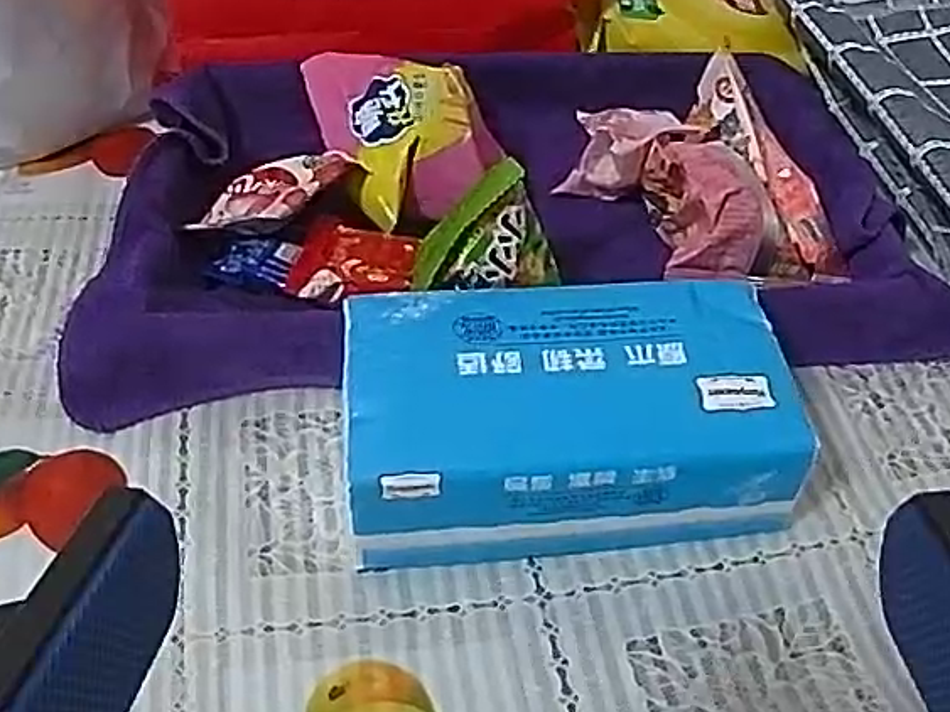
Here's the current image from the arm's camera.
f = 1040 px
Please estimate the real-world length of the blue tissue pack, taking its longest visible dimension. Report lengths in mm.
Around 152 millimeters
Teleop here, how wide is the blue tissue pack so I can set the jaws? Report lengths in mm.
Around 93 millimeters
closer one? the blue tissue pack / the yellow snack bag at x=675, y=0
The blue tissue pack
